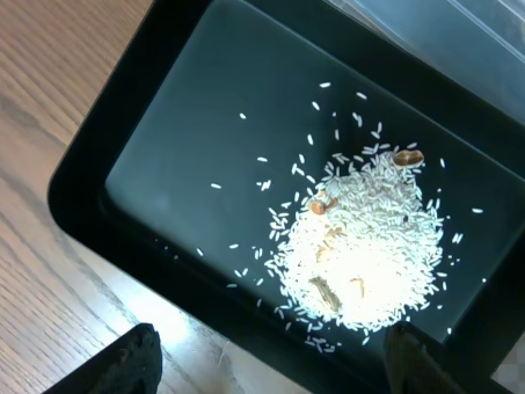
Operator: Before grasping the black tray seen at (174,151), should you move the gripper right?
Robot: Nope.
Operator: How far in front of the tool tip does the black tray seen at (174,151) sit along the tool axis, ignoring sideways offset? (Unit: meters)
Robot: 0.170
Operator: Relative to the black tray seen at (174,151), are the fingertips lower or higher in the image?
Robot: Lower.
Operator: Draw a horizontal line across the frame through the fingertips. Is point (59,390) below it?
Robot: Yep.
